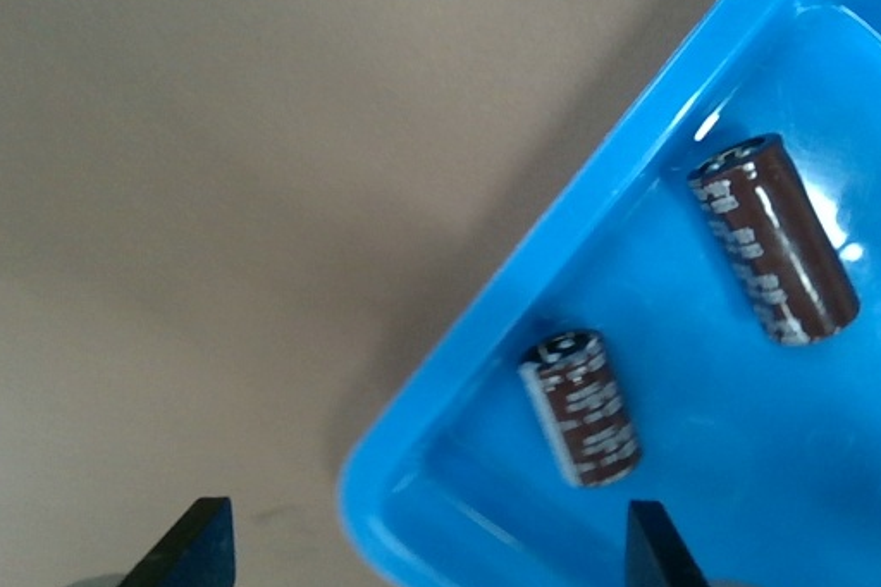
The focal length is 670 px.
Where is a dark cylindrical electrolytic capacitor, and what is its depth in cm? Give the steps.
Position in the image: (751, 191)
Opposite edges: (729, 148), (820, 337)
Span in the image = sqrt((820 - 729)**2 + (337 - 148)**2) = 210 px
Physical span ~ 6.4 cm
Distance = focal length * physical span / span in the image = 670 * 6.4 / 210 = 20.4 cm
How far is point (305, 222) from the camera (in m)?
0.237
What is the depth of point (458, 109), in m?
0.222
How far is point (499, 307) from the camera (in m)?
0.203
